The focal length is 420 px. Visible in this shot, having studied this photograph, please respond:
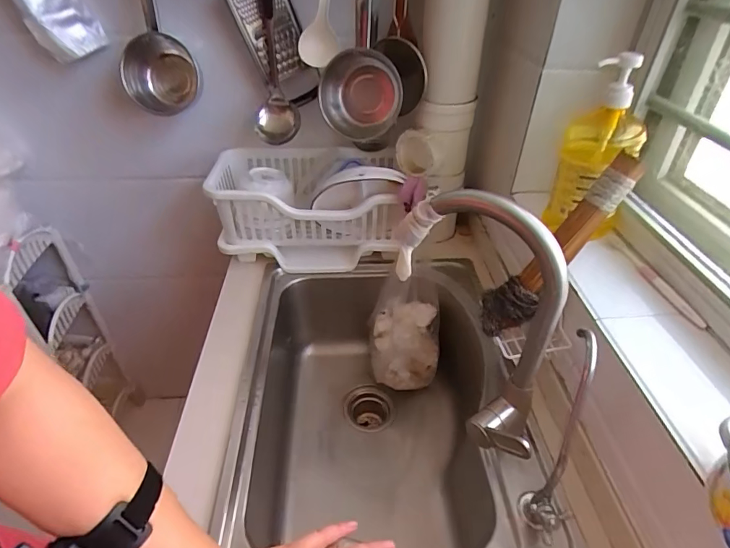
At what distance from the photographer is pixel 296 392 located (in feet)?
3.082

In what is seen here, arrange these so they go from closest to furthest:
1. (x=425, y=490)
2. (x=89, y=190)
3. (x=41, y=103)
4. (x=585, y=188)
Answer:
1. (x=585, y=188)
2. (x=425, y=490)
3. (x=41, y=103)
4. (x=89, y=190)

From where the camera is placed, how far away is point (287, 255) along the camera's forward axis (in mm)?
897

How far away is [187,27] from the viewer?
0.866 metres

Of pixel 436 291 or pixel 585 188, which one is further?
pixel 436 291

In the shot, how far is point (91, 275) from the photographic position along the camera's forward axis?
1.198 m

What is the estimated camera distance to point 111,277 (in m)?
1.213

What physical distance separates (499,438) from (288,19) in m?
0.964

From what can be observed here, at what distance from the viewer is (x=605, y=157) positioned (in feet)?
2.022

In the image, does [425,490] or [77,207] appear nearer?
[425,490]

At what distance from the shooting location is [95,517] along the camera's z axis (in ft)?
1.008

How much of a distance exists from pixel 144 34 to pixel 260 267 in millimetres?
515

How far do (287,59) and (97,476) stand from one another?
0.846m

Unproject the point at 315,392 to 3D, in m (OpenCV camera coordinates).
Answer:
(-0.109, 0.260, 0.933)

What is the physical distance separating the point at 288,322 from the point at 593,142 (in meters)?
0.661

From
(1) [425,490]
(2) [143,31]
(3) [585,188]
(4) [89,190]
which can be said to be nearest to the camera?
(3) [585,188]

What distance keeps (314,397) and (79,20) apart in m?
0.898

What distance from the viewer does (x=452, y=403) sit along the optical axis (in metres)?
0.833

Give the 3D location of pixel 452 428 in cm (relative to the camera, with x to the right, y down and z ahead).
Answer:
(16.5, 28.9, 79.6)

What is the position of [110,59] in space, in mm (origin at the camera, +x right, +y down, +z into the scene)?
(-530, -446, 884)

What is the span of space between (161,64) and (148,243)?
490 mm

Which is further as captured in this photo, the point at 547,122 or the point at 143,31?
the point at 143,31

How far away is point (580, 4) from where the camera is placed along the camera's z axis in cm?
59.3
